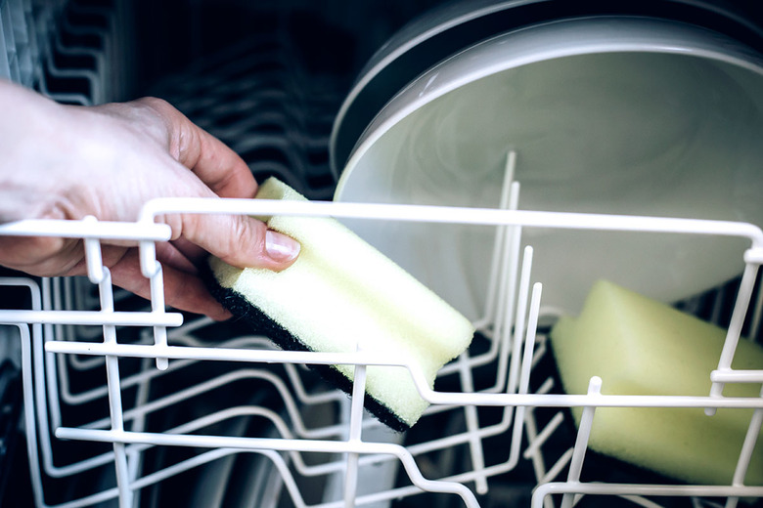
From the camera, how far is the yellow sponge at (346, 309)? Approximately 12 inches.
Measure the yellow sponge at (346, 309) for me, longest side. Approximately 3 inches.
